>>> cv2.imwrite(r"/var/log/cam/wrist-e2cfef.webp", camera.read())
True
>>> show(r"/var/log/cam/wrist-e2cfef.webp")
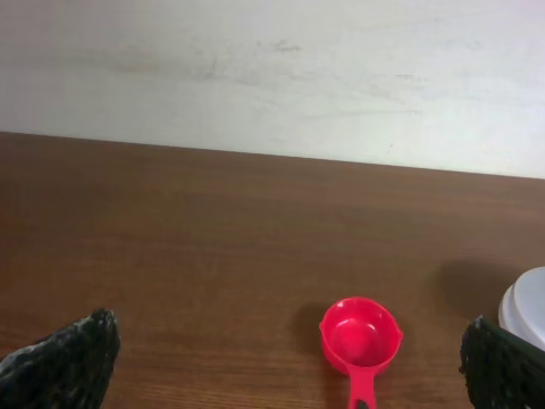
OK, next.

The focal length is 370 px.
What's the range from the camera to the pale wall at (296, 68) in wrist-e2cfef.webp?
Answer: 55.1 centimeters.
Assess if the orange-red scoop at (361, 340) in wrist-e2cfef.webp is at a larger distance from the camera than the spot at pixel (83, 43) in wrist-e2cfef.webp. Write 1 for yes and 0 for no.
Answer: 0
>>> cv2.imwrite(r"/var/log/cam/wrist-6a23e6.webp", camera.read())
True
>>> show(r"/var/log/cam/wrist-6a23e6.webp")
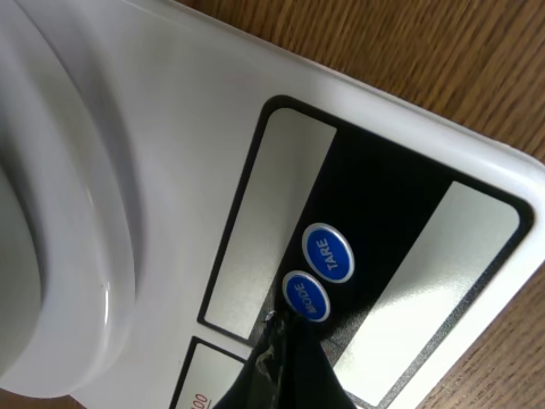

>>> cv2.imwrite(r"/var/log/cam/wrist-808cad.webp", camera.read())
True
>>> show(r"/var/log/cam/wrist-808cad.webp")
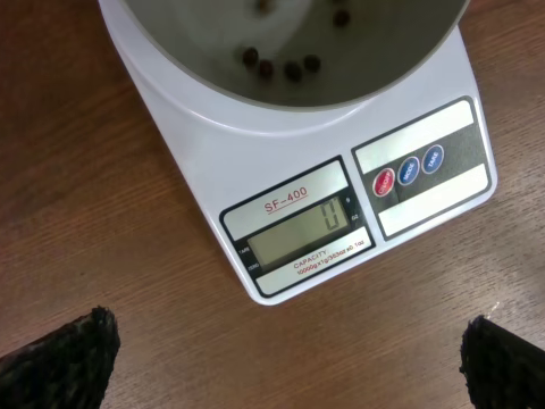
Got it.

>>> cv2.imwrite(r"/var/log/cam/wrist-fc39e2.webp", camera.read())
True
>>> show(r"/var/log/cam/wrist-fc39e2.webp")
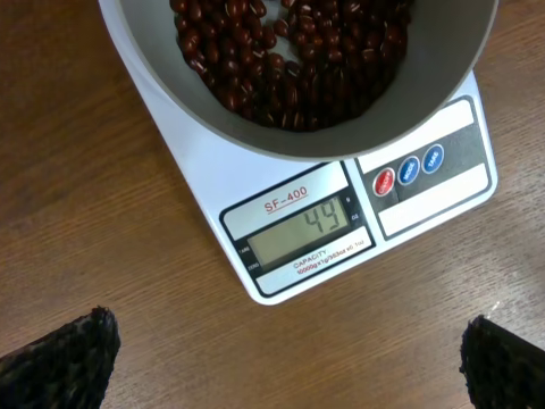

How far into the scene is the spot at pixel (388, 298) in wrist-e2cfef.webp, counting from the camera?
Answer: 33.9 centimeters.
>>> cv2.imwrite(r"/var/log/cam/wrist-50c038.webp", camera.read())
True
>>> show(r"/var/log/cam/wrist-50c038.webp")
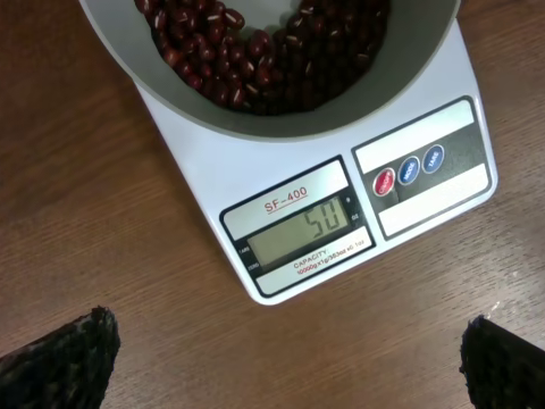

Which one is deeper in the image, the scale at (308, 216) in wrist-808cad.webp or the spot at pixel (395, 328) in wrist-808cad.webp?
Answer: The spot at pixel (395, 328) in wrist-808cad.webp.
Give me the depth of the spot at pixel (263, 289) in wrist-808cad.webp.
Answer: 19.9 centimeters.
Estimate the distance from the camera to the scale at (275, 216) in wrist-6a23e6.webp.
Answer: 8.3 centimeters.
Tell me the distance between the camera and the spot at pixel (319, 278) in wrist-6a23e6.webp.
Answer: 8.6 centimeters.
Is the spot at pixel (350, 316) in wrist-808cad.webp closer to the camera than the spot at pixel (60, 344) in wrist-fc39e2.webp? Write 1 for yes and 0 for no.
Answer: 0
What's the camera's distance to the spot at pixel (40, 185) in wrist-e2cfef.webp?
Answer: 48.7 centimeters.
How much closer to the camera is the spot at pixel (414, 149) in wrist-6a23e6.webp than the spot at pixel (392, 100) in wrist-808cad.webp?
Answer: 11.2 centimeters.
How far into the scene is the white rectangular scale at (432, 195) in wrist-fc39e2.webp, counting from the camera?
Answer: 19.6 centimeters.
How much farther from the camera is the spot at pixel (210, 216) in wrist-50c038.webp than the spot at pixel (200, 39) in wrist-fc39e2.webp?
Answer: 2.8 centimeters.
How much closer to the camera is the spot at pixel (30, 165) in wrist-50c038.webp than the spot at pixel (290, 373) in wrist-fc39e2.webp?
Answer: 3.2 centimeters.
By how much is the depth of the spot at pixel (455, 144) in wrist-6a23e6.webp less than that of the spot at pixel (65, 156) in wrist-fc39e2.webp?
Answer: 13.2 centimeters.
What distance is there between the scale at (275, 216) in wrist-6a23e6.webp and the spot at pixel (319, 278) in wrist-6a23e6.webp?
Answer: 1.8 centimeters.
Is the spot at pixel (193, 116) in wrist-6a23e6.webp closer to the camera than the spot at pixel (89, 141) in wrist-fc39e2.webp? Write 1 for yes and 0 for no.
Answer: 1
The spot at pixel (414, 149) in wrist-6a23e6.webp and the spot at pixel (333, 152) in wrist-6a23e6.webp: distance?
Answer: 1.6 centimeters.
